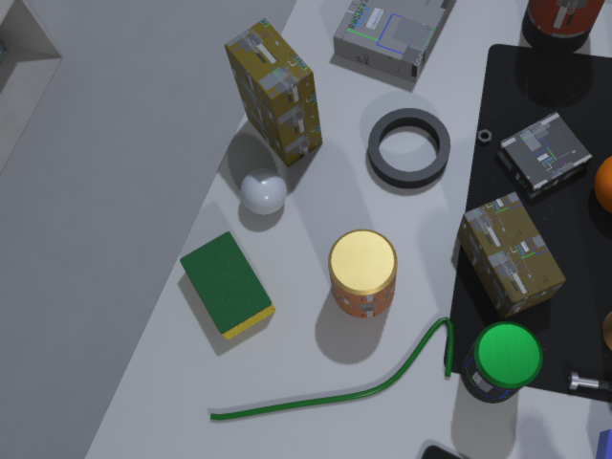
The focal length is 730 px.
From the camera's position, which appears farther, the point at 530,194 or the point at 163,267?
the point at 163,267

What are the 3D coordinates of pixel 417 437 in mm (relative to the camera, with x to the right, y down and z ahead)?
(124, 231, 813)

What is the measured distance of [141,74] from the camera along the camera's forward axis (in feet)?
5.92

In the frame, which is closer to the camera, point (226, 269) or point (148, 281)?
point (226, 269)

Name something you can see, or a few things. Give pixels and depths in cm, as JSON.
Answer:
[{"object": "can", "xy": [362, 273], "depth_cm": 77.0}, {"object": "box", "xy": [509, 255], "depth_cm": 80.0}]

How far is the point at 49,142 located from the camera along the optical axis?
1.76 meters

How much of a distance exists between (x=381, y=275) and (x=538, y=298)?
0.20 m

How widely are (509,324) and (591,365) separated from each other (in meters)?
0.17

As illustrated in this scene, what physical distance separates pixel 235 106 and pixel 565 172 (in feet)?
3.35

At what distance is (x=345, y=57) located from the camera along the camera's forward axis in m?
0.99

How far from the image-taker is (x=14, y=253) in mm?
1664

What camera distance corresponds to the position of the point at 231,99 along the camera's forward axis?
5.767 feet

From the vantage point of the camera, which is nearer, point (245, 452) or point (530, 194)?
point (245, 452)

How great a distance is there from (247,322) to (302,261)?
0.10 meters

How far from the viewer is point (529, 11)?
0.94 m

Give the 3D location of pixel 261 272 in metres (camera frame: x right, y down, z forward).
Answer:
(-0.054, 0.052, 0.896)

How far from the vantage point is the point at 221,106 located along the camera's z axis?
1.75 meters

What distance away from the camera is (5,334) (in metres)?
1.60
